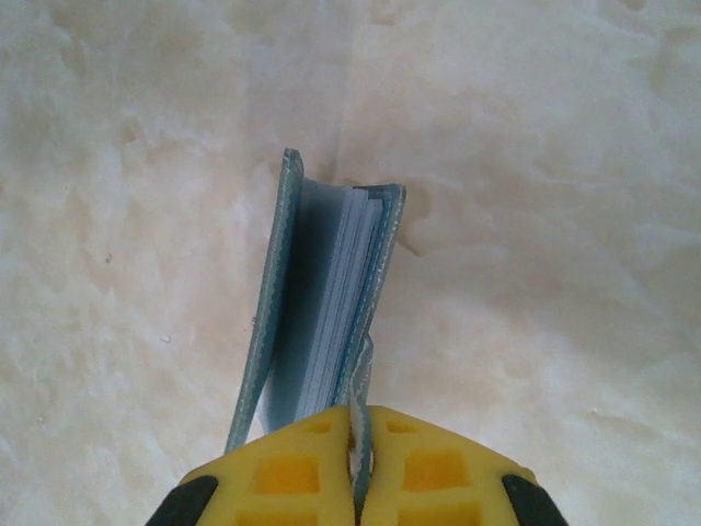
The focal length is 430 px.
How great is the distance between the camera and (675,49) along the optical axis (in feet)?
0.46

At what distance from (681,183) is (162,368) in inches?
9.06

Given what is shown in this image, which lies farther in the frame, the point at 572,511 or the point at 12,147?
the point at 12,147

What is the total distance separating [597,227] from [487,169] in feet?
0.14

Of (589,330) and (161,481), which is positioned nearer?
(589,330)

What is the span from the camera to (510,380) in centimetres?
15.6

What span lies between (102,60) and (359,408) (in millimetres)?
249

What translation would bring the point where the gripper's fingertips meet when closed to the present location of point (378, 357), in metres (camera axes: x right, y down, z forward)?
(0.011, 0.001, 0.081)

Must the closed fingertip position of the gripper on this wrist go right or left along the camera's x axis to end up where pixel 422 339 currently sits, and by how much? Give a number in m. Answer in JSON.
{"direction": "right", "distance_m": 0.027}

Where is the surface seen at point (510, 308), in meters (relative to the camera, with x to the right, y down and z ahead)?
(0.058, 0.015, 0.156)

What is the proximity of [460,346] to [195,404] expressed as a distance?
5.15 inches

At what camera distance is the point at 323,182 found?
0.603 feet

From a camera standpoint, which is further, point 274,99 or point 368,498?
point 274,99

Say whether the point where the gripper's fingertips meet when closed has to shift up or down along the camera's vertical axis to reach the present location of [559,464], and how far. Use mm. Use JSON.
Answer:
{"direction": "down", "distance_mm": 33}

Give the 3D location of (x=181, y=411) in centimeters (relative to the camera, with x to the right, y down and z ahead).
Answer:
(-8.4, 7.1, 21.1)

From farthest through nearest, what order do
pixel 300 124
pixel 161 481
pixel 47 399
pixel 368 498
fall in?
pixel 47 399, pixel 161 481, pixel 300 124, pixel 368 498

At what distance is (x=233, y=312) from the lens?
20.1 cm

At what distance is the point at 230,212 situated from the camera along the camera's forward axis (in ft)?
0.66

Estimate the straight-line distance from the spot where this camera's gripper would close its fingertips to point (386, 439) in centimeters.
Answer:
1.9

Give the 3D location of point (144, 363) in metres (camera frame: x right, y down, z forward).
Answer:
(-0.107, 0.049, 0.221)

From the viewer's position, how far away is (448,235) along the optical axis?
0.17 meters

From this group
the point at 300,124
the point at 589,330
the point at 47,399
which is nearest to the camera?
the point at 589,330

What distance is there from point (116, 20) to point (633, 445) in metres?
0.31

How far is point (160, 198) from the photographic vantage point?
0.22 meters

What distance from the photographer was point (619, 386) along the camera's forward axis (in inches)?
5.63

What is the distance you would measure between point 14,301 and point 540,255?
0.963 feet

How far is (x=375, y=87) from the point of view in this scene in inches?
6.95
